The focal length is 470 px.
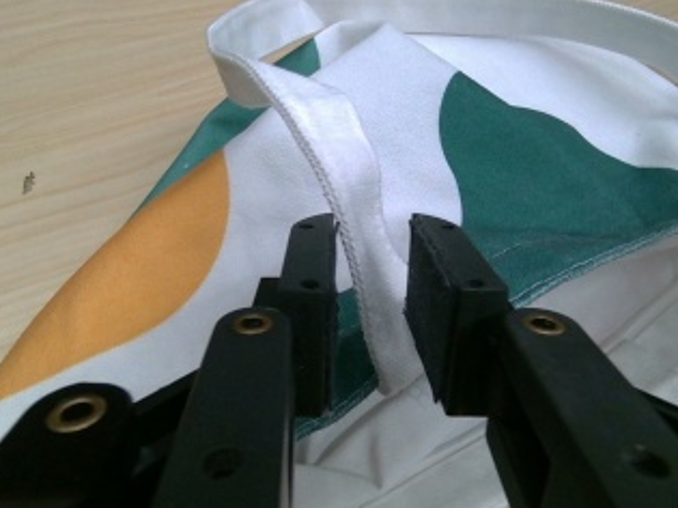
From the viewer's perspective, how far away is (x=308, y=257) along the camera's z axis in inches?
3.69

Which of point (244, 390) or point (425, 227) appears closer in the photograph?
point (244, 390)

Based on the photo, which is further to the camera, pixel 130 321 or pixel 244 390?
pixel 130 321

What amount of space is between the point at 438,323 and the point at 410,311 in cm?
2.6

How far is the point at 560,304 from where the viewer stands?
23.9cm

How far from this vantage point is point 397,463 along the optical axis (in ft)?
0.61

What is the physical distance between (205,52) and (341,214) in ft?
0.94

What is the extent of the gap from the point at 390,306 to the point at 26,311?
0.639ft

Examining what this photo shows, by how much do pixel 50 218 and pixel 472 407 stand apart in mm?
254

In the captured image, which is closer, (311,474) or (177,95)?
(311,474)

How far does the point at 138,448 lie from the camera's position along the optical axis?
65 millimetres

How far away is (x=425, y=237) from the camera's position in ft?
0.33

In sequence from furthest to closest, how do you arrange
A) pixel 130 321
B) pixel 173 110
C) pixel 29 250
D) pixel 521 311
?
pixel 173 110
pixel 29 250
pixel 130 321
pixel 521 311

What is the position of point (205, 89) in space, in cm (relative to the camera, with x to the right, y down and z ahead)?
(-9.3, -11.5, 32.6)

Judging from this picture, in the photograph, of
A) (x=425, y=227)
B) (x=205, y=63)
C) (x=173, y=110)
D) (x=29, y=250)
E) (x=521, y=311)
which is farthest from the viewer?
(x=205, y=63)

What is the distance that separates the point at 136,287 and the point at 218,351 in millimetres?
123

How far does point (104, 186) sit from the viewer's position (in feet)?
0.89

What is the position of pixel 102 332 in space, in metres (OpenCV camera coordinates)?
(-0.086, 0.029, 0.169)

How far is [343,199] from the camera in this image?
116 millimetres

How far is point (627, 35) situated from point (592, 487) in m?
0.26

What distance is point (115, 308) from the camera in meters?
0.17

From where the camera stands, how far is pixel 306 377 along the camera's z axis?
0.09 m

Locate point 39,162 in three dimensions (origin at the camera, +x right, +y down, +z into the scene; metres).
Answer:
(-0.176, -0.054, 0.273)
